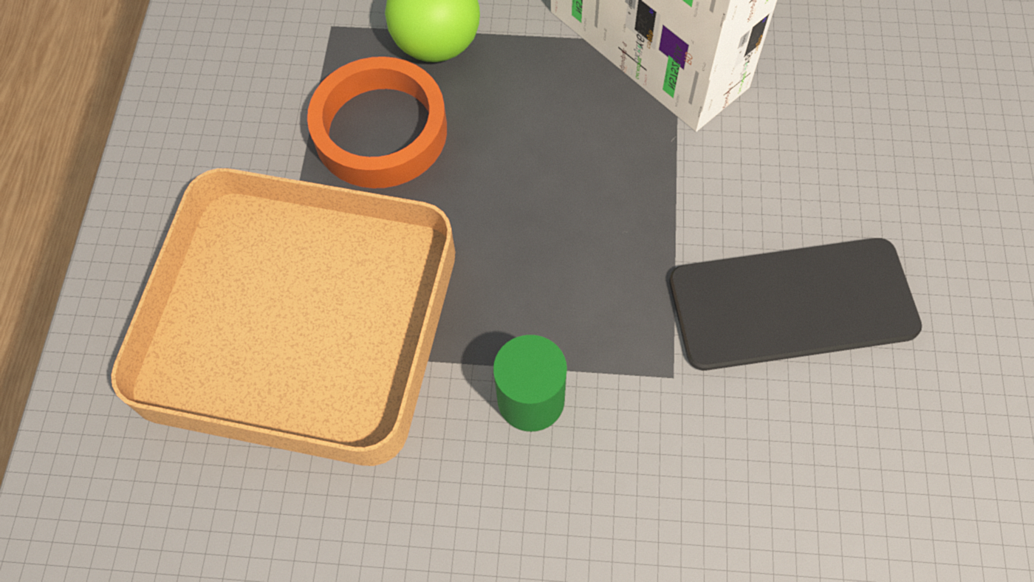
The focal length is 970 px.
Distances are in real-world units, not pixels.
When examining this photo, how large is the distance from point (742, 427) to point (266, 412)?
0.984 feet

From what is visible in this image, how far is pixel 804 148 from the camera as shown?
69.7cm

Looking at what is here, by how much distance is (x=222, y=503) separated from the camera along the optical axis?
59.7cm

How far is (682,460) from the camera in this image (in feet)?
1.974

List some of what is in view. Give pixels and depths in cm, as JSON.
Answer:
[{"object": "phone", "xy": [793, 303], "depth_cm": 63.5}]

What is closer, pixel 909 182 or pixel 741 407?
pixel 741 407

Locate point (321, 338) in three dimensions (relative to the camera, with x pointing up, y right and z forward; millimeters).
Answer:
(-31, -128, 638)

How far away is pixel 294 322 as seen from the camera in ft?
2.112

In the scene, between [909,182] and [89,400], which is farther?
[909,182]

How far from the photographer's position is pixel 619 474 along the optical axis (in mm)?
599

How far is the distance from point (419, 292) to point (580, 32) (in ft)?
0.800

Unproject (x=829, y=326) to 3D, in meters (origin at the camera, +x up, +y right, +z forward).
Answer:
(-0.023, 0.202, 0.628)

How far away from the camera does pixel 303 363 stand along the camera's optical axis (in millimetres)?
631

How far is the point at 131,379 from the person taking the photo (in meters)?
0.622

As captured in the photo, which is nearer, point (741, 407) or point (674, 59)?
point (741, 407)

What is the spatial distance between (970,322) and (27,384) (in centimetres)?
143.5

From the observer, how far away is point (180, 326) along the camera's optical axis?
644 mm

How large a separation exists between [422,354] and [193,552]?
18.0 centimetres
